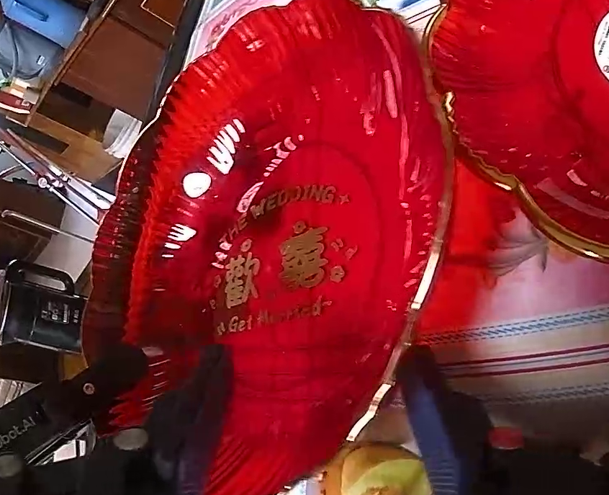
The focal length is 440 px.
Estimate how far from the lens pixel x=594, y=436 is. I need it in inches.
Around 3.5 inches
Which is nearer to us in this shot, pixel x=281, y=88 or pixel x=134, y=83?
Pixel x=281, y=88
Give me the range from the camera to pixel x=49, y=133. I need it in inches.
Around 72.3 inches
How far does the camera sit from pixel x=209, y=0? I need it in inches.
Around 15.0 inches
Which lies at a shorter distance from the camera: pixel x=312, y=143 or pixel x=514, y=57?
Pixel x=514, y=57
